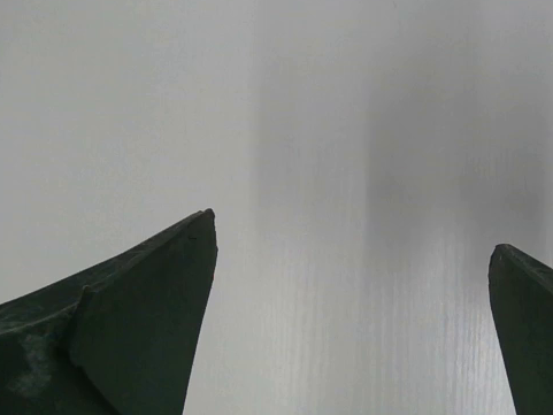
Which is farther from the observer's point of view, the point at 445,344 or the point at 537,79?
the point at 445,344

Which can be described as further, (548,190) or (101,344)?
(548,190)

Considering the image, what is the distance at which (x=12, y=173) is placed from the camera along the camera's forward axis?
39.4cm

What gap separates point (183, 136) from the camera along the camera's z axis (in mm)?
314

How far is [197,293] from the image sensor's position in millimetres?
141

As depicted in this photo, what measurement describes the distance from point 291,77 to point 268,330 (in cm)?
14.4

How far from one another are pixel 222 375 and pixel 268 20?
20.9 cm

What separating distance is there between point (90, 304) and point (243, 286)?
0.207 meters

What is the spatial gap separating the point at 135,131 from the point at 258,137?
3.60 inches

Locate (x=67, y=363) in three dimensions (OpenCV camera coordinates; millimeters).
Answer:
(-32, 24, 83)

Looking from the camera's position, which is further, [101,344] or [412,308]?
[412,308]

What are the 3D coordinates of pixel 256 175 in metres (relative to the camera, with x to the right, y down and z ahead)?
(-0.010, -0.018, 0.290)

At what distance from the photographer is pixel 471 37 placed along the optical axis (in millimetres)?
226

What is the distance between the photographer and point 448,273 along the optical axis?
237 mm

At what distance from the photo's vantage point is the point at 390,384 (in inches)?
10.04

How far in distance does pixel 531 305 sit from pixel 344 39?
19.1cm

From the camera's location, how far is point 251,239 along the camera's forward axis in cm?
29.4

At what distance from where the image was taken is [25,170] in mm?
386

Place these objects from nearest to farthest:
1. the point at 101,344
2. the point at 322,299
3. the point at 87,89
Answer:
the point at 101,344 < the point at 322,299 < the point at 87,89

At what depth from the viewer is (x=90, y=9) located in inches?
13.72

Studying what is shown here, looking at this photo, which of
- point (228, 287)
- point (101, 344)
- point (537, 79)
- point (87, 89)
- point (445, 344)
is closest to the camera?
point (101, 344)

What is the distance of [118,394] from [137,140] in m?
0.254

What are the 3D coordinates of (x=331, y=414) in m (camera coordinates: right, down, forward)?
(0.031, 0.113, 0.273)
